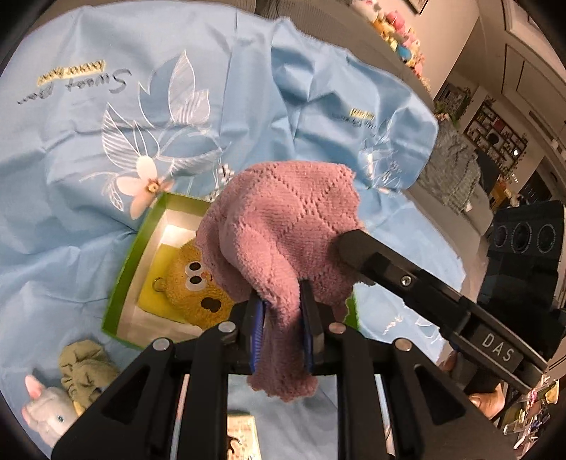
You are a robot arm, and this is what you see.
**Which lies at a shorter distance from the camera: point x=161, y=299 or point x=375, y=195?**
point x=161, y=299

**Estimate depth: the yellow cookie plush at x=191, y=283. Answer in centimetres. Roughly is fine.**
21 cm

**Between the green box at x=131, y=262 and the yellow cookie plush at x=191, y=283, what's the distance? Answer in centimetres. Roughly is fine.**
8 cm

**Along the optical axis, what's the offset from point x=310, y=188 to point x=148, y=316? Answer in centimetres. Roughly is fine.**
10 cm

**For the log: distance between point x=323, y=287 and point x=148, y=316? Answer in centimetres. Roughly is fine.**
22 cm

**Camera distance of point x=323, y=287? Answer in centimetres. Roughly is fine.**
12 cm

